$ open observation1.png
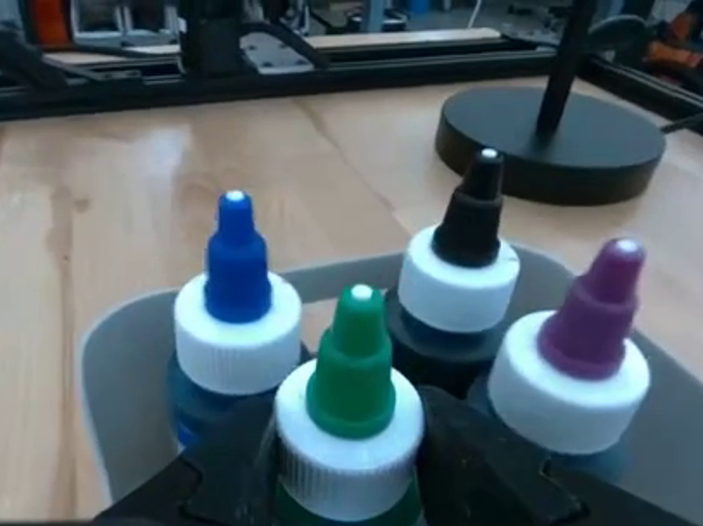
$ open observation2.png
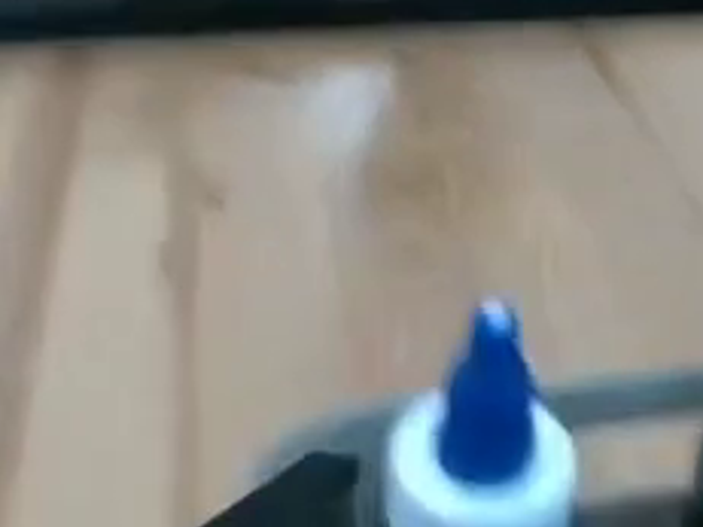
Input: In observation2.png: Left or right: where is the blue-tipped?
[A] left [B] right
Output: B
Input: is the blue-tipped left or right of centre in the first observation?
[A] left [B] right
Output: A
